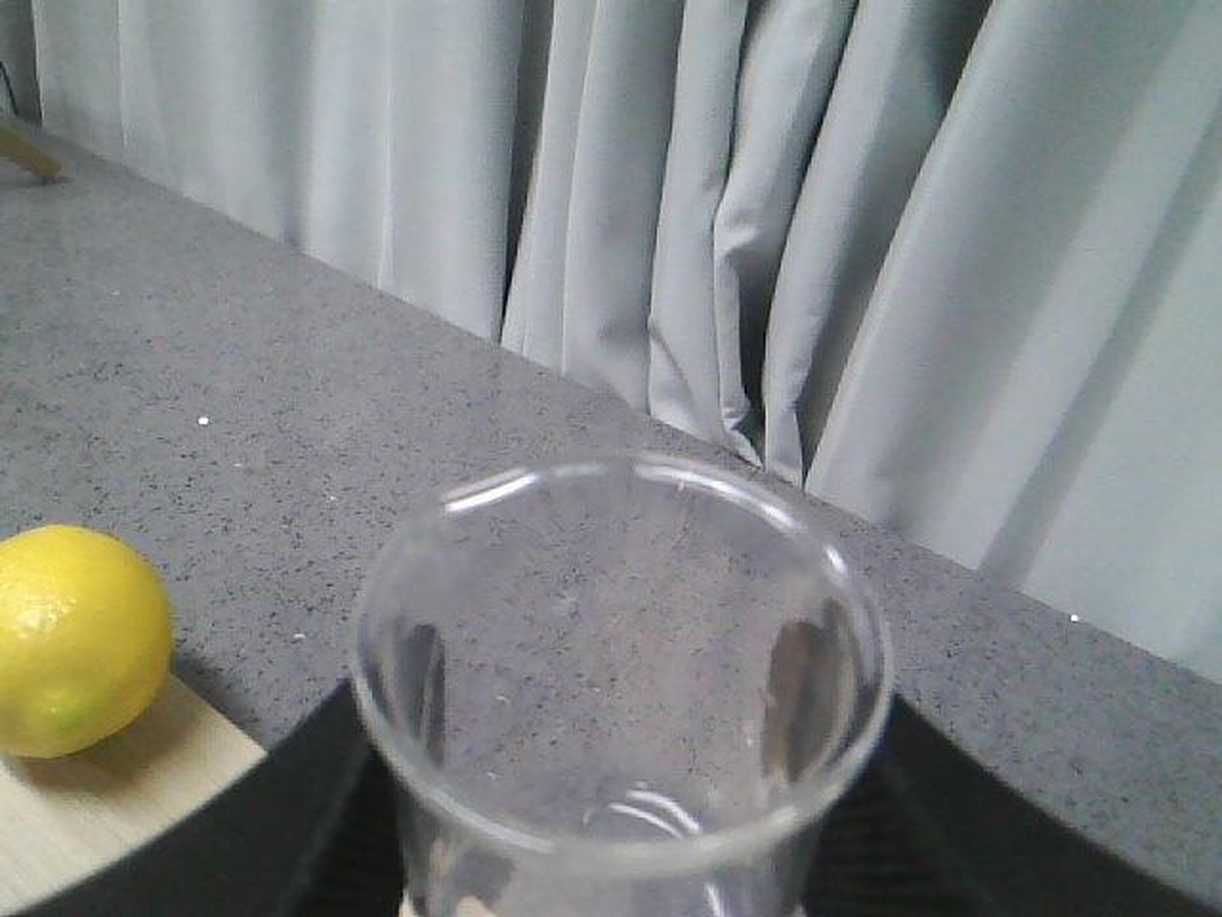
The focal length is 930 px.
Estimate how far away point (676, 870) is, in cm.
7.2
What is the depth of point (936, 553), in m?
0.53
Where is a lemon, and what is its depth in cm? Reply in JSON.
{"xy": [86, 639], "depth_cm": 27.5}
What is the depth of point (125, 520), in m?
0.43
